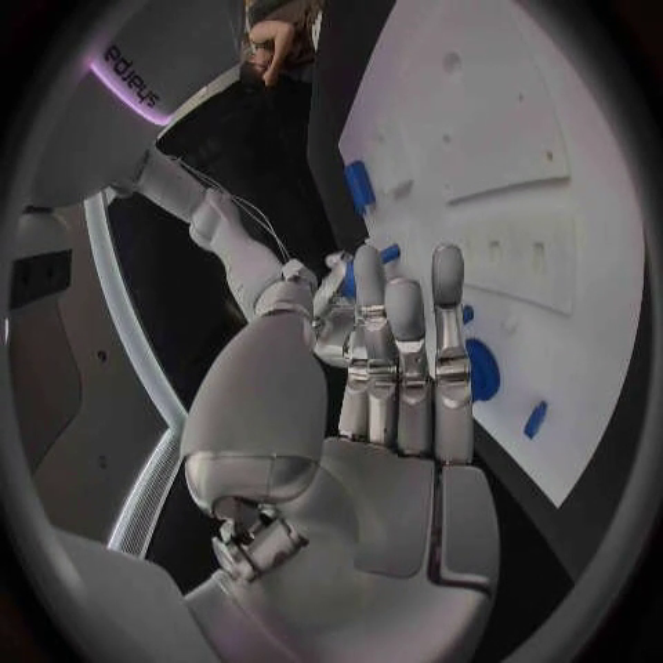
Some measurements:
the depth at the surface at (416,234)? 203 millimeters from the camera.
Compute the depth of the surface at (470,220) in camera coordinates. Approximately 120 millimeters.
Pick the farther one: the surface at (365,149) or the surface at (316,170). The surface at (316,170), by depth.
